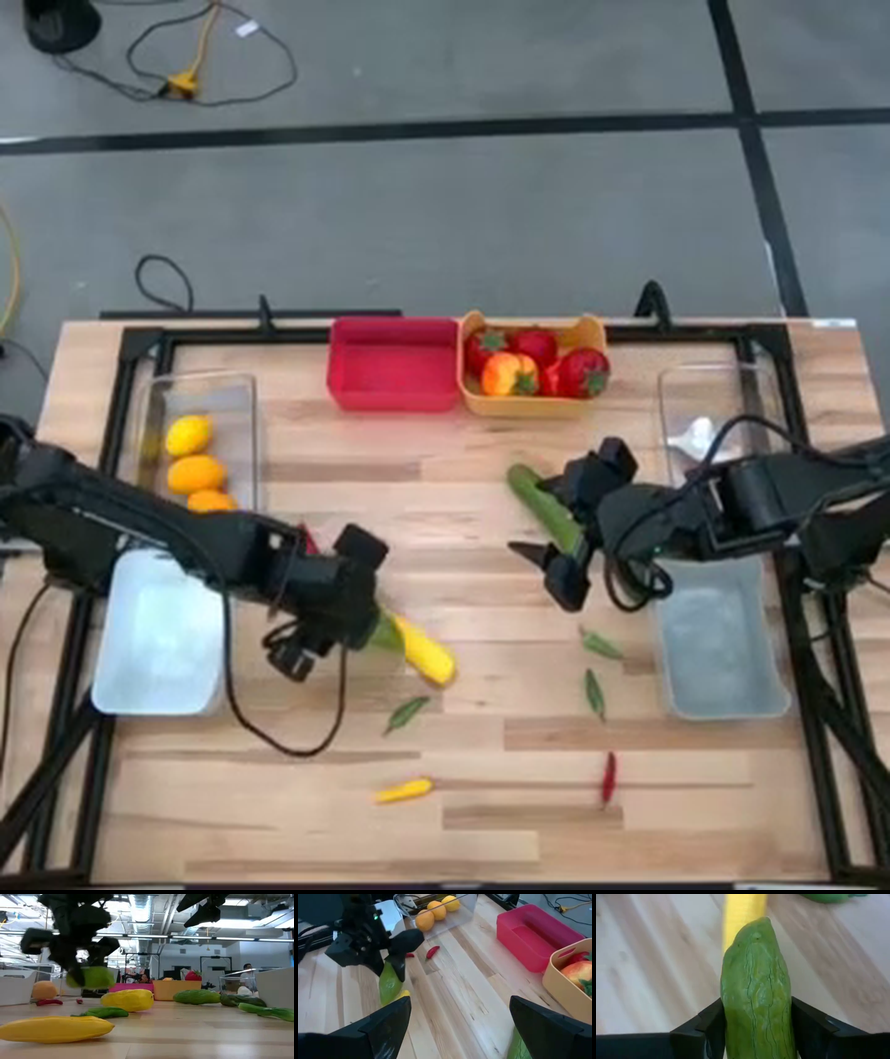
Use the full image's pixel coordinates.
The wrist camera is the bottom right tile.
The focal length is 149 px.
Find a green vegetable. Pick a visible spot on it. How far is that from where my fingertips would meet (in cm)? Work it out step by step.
Where the fingertips would meet: pixel (758, 1004), depth ~ 11.0 cm
Green vegetable: pixel (757, 990), depth ~ 7.6 cm
Forward = object depth - fingertip depth = 7.6 - 11.0 = -3.4 cm
Right of the fingertips ~ -0.4 cm
Down from the fingertips ~ -1.3 cm
Distance = sqrt(forward**2 + right**2 + down**2) = sqrt((-3.4)**2 + (-0.4)**2 + (-1.3)**2) = 3.7 cm
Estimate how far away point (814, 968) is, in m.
0.14
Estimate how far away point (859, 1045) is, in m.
0.04
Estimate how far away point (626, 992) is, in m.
0.19
